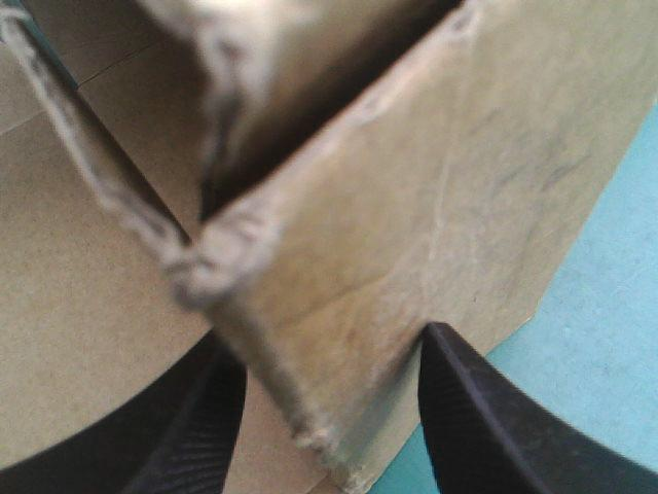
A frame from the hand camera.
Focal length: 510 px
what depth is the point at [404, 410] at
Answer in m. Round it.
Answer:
0.16 m or so.
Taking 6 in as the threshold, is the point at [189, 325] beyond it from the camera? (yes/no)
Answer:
yes
